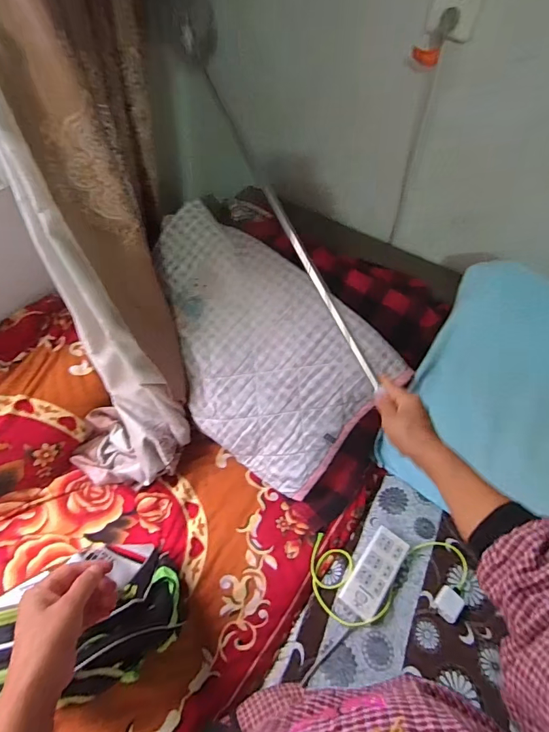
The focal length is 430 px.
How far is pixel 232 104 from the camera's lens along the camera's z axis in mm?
1096

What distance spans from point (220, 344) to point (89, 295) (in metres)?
0.296

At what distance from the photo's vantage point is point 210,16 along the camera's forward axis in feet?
3.278

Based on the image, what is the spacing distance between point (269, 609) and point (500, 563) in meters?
0.612

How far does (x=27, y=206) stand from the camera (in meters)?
0.731

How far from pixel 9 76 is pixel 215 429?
0.733 meters

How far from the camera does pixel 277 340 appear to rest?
3.196ft

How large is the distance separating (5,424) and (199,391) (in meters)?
0.425

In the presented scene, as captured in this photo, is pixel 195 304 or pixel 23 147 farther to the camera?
pixel 195 304

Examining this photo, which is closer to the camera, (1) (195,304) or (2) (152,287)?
(2) (152,287)

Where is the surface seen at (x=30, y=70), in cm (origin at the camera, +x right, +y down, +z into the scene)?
(-34.1, -41.3, 59.8)

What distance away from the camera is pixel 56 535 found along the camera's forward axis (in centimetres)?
91.7

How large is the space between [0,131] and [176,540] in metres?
0.820

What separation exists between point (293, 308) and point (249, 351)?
0.469 feet

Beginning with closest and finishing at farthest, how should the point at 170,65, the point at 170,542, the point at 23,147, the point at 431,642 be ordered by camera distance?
the point at 23,147, the point at 431,642, the point at 170,542, the point at 170,65

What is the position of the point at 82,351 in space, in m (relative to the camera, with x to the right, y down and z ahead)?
(-0.484, -0.035, 1.080)

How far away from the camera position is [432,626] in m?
0.850

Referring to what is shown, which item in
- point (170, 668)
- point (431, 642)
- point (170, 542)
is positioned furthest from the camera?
point (170, 542)

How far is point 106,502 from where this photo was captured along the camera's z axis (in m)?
0.977

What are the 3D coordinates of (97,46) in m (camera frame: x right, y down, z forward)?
(-0.286, -0.515, 0.690)

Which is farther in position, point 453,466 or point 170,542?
point 170,542

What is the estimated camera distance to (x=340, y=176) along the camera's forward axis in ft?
3.601

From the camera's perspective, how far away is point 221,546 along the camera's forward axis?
935mm
